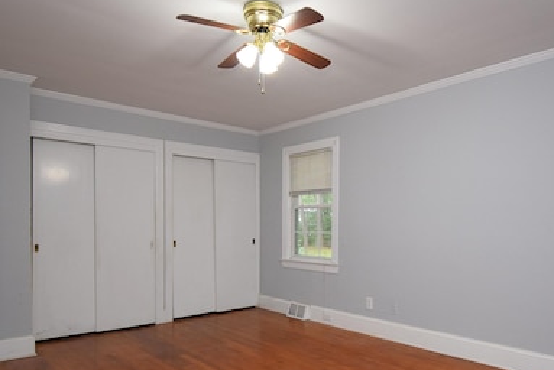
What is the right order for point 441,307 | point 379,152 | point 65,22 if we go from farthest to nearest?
point 379,152 > point 441,307 > point 65,22

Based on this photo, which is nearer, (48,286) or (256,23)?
(256,23)

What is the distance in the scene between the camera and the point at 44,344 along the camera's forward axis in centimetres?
433

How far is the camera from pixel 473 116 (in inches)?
141

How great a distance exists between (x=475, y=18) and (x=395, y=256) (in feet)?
7.75

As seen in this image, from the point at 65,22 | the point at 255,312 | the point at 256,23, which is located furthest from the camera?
the point at 255,312

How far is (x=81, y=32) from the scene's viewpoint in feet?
10.5

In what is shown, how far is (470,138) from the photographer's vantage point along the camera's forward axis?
3.57 m

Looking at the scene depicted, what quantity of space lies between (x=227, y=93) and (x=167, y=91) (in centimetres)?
63

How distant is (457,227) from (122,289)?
3856mm

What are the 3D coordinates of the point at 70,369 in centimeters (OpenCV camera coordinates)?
(-178, 162, 354)

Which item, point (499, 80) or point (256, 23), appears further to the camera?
point (499, 80)

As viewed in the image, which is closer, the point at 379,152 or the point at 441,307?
the point at 441,307

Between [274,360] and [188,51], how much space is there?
274cm

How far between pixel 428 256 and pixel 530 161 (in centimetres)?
127

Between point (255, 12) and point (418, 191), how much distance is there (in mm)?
2349

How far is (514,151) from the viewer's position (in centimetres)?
325

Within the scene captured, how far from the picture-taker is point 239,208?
592 cm

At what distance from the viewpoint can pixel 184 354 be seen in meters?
3.80

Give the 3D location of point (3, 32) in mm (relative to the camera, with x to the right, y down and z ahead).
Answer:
(-1914, -1054, 3260)

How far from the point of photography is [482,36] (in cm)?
293

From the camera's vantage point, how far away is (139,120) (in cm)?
521

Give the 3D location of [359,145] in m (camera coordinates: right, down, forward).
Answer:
(0.98, -0.44, 4.64)
